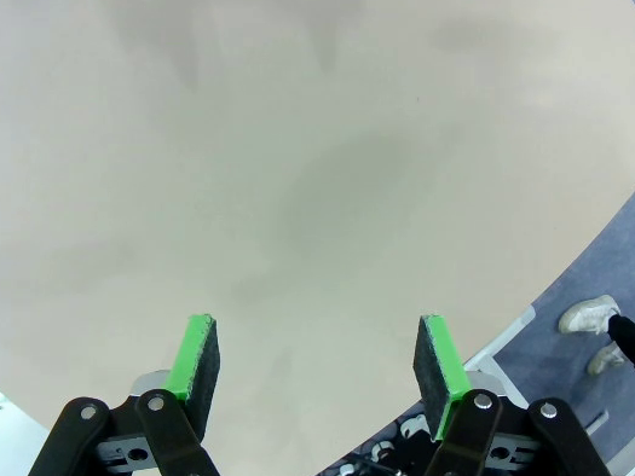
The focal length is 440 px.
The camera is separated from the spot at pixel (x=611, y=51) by 26 cm.
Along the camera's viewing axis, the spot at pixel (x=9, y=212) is 24 cm out.
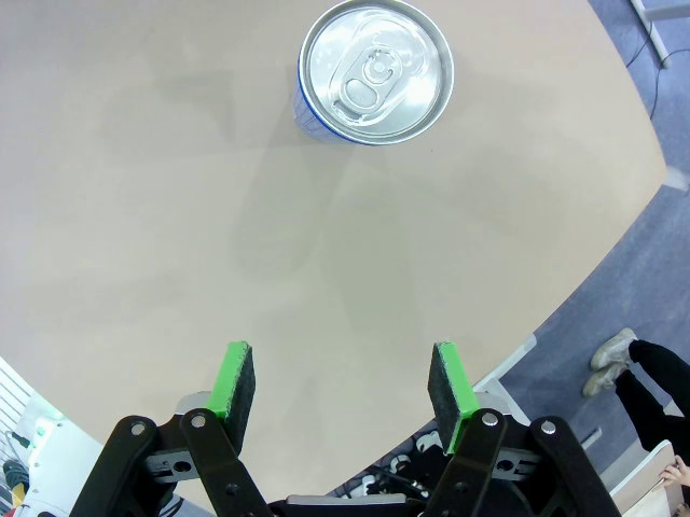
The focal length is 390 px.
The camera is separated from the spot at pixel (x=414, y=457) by 134 cm.
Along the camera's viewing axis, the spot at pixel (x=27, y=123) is 20 cm out.
